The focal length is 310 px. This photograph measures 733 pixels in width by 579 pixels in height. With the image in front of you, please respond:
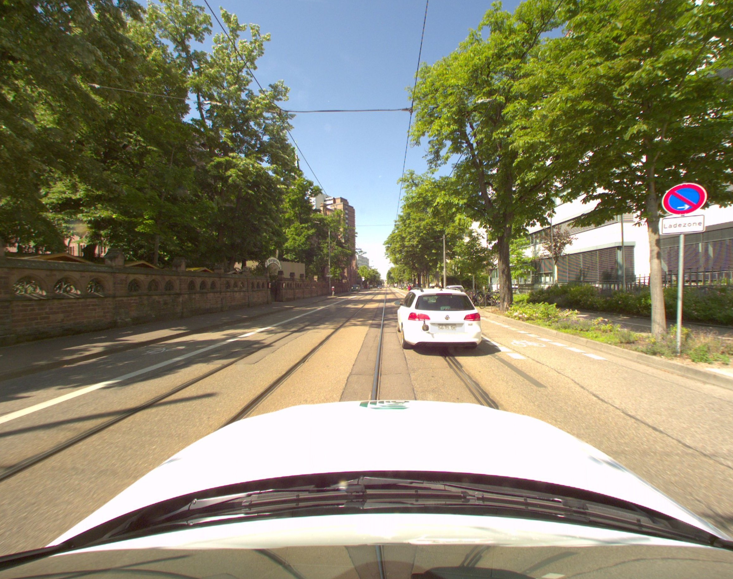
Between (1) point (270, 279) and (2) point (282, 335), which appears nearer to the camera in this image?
(2) point (282, 335)

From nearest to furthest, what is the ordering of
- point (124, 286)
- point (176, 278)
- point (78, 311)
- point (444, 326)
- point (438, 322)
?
point (444, 326) → point (438, 322) → point (78, 311) → point (124, 286) → point (176, 278)

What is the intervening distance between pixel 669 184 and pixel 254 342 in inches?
440

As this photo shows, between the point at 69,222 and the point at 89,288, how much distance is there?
13439mm

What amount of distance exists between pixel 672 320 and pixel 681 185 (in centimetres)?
629

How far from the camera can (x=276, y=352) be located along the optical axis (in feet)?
24.6

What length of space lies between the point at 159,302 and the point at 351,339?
32.2 ft

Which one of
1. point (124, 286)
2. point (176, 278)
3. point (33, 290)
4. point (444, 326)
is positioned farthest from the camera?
point (176, 278)

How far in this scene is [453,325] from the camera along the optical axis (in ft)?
19.6

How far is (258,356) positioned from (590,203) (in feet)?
34.1

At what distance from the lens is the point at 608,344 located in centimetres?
713

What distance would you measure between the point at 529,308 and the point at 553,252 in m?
14.0

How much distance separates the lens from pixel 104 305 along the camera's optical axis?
11.0 metres

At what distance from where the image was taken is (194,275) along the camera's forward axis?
16222mm

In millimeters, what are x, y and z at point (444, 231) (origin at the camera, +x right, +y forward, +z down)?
(8603, 33152, -6287)

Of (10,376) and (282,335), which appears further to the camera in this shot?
(282,335)

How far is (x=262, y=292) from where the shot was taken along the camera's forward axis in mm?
24561

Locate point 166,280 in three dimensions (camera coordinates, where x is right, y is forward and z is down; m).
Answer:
(-8.92, 14.14, -0.39)

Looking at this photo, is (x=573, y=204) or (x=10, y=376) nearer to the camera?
(x=10, y=376)

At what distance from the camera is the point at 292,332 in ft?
34.2

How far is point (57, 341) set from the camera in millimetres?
9204

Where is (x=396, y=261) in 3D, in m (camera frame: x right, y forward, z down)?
(6.11, 61.33, -5.58)

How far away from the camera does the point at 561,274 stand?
2835 cm
